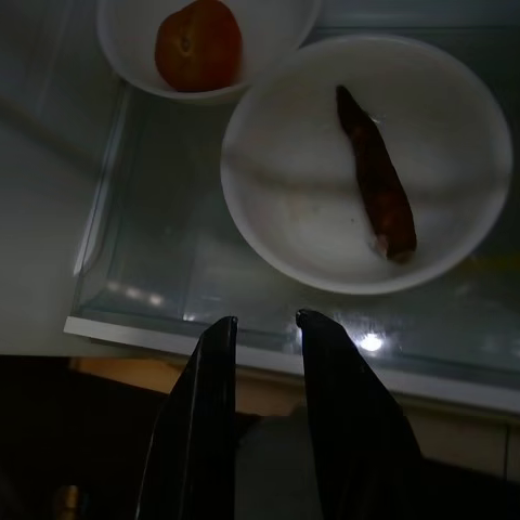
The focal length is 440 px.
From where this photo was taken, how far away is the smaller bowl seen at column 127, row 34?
Roughly 30.9 centimeters.
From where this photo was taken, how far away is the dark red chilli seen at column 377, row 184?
Roughly 26.1 centimeters.
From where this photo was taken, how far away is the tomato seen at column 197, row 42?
Roughly 28.2 centimeters.
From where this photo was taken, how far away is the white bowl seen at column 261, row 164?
Roughly 27.9 centimeters.
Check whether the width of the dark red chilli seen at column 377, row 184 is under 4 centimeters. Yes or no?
Yes
